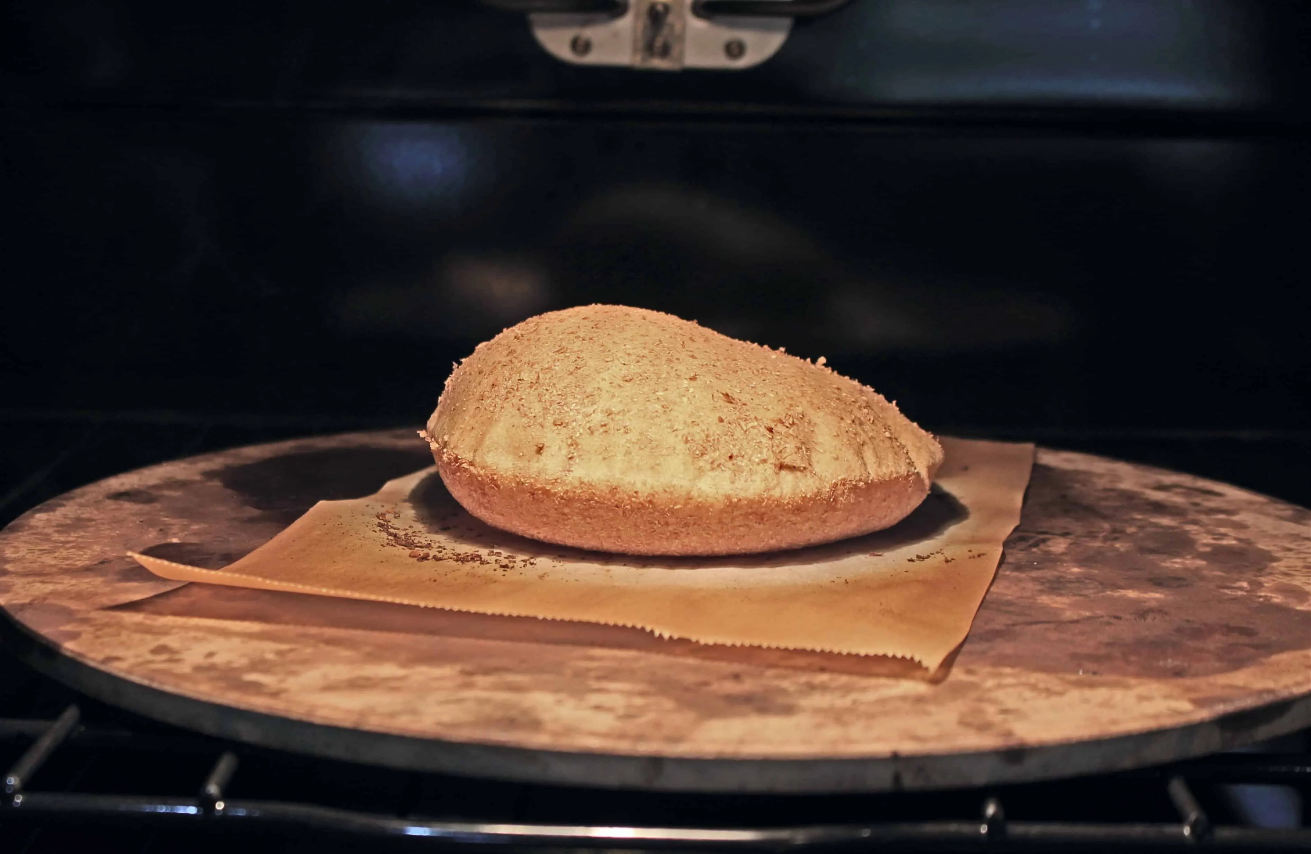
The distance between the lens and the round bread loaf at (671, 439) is 57 cm.
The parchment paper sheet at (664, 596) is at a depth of 54 cm.
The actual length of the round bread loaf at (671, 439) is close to 15 cm.
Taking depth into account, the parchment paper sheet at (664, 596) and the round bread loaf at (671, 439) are 6 cm apart.
